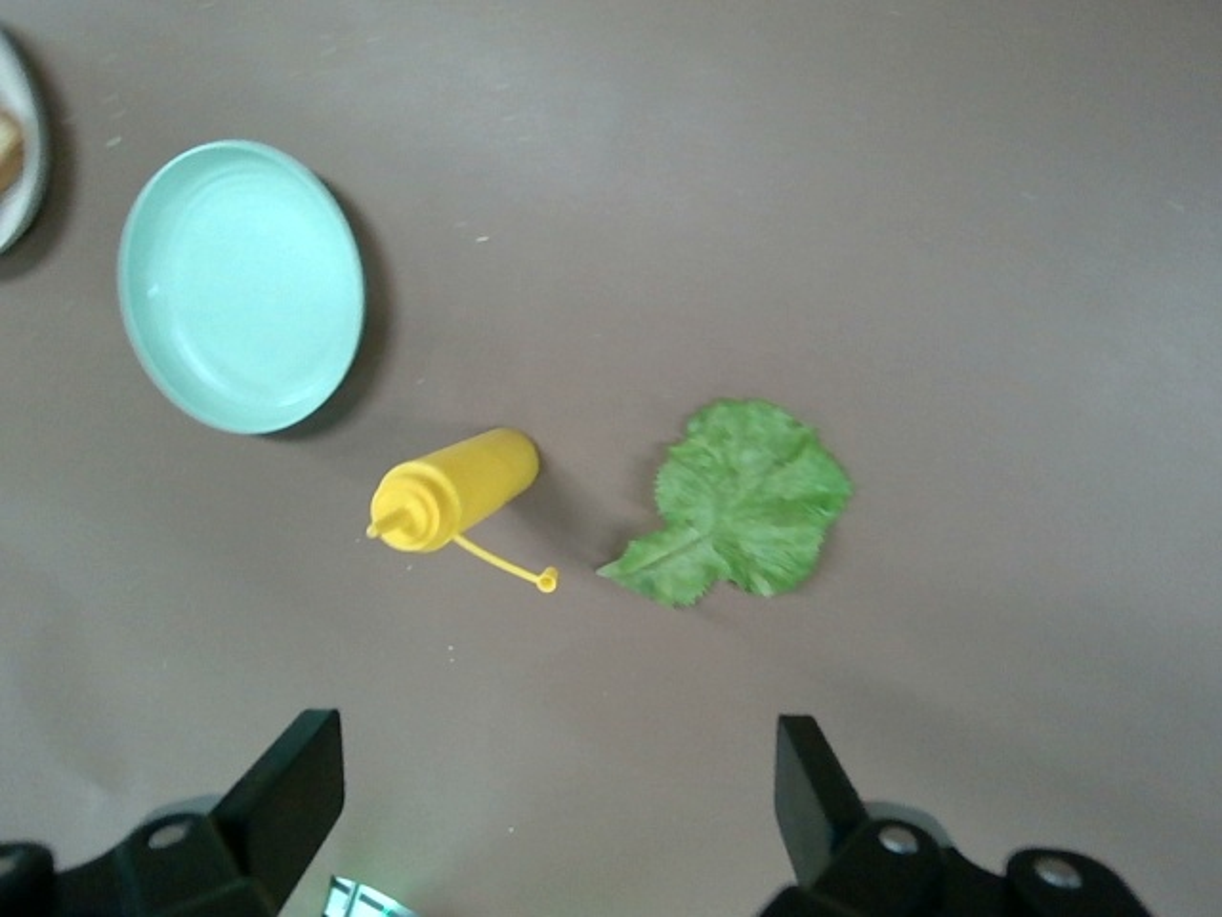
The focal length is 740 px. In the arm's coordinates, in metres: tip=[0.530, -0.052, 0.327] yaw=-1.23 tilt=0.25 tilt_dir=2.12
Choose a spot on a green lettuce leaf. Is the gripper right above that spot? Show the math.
Green lettuce leaf: at (749, 491)
Going straight down, the gripper lands at: (716, 473)
Gap right in the picture ≈ 0.022 m
Gap up in the picture ≈ -0.011 m
Picture right, in the arm's axes = (cos(yaw), sin(yaw)) = (cos(-1.23), sin(-1.23)) = (0.334, -0.942)
Picture up, in the arm's axes = (-sin(yaw), cos(yaw)) = (0.942, 0.334)
Move = gap right × picture right + gap up × picture up = 0.022 × (0.334, -0.942) + (-0.011) × (0.942, 0.334) = (-0.003, -0.024) m
New position = tip + move = (0.530, -0.052) + (-0.003, -0.024) = (0.527, -0.076) m
Length of the move = √((-0.003)² + (-0.024)²) = 0.024 m
Lined up (within 0.02 m)? 0.024 ≥ 0.02, so no
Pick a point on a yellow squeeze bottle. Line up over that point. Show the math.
Yellow squeeze bottle: at (430, 497)
Going straight down, the gripper lands at: (716, 473)
Gap right in the picture ≈ -0.127 m
Gap up in the picture ≈ 0.009 m (measured parallel to the ground, though from here the point appears below the landing spot)
Picture right, in the arm's axes = (cos(yaw), sin(yaw)) = (cos(-1.23), sin(-1.23)) = (0.334, -0.942)
Picture up, in the arm's axes = (-sin(yaw), cos(yaw)) = (0.942, 0.334)
Move = gap right × picture right + gap up × picture up = -0.127 × (0.334, -0.942) + 0.009 × (0.942, 0.334) = (-0.034, 0.123) m
New position = tip + move = (0.530, -0.052) + (-0.034, 0.123) = (0.496, 0.071) m
Length of the move = √((-0.034)² + 0.123²) = 0.128 m
Already lined up (within 0.02 m)? 0.128 ≥ 0.02, so no
